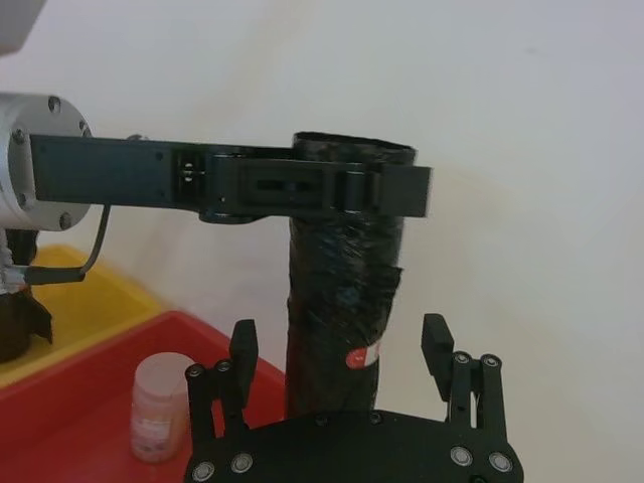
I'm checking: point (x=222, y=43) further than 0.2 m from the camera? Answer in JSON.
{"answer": true}
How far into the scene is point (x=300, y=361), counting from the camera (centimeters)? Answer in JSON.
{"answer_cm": 17.4}
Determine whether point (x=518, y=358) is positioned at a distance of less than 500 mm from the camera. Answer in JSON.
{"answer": true}
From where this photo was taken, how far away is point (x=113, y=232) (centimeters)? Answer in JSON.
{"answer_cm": 45.9}
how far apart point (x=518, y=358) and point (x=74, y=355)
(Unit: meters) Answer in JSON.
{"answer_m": 0.349}
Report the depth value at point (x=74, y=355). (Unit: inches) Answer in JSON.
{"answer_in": 12.8}
